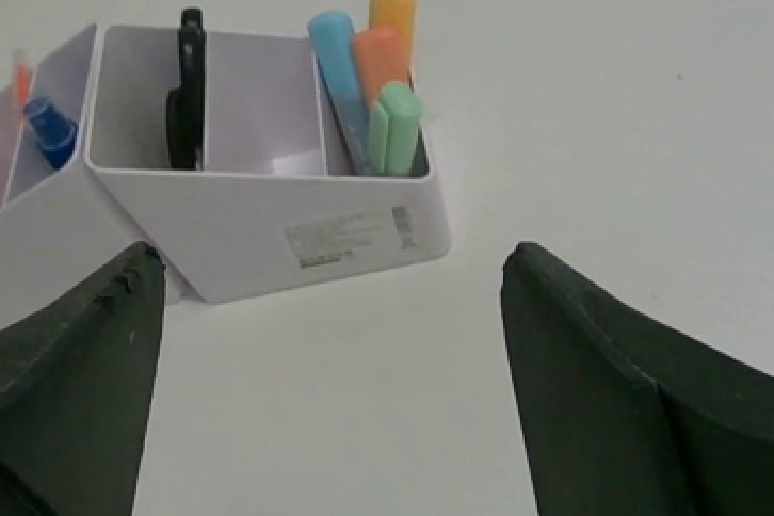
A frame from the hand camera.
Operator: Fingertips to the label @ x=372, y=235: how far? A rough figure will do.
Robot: ~0.28 m
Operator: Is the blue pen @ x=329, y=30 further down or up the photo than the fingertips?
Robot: up
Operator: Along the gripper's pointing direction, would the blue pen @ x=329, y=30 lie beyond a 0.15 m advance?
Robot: yes
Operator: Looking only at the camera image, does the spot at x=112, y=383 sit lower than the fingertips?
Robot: yes
